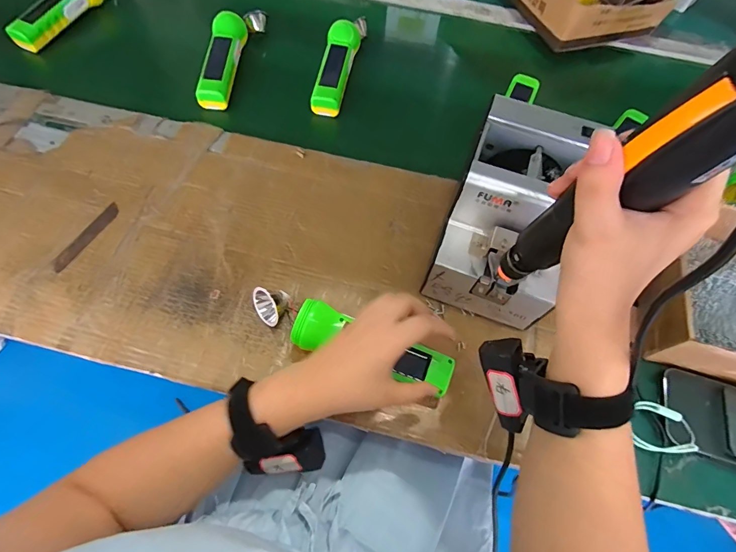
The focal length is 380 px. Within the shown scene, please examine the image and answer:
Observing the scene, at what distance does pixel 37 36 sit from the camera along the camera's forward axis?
23.04 inches

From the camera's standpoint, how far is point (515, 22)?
2.294 feet

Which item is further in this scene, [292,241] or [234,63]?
[234,63]

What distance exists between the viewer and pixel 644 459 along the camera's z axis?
386 millimetres

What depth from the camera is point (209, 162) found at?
1.689 feet

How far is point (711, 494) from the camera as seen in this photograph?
14.82 inches

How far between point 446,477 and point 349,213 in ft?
1.116

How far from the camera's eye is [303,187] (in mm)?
508

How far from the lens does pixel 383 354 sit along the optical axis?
31.3cm

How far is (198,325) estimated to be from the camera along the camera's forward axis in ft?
1.364

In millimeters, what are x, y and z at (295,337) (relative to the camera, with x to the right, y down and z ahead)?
(-71, 61, 374)

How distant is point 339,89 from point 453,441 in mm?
493

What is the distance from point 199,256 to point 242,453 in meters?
0.238

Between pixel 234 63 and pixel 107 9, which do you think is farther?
pixel 107 9

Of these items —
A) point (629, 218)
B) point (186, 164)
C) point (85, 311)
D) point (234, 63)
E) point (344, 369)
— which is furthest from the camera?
point (234, 63)

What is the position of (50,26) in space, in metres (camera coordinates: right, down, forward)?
(-0.497, -0.389, 0.595)

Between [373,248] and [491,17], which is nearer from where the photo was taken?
[373,248]

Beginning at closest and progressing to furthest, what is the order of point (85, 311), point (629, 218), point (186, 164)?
point (629, 218)
point (85, 311)
point (186, 164)

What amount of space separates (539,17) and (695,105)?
0.658 metres

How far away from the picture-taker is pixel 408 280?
0.457 metres

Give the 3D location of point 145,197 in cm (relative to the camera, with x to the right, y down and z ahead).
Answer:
(-28.3, -9.9, 48.4)

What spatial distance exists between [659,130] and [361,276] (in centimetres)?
32.5

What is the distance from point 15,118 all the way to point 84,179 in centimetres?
16.2
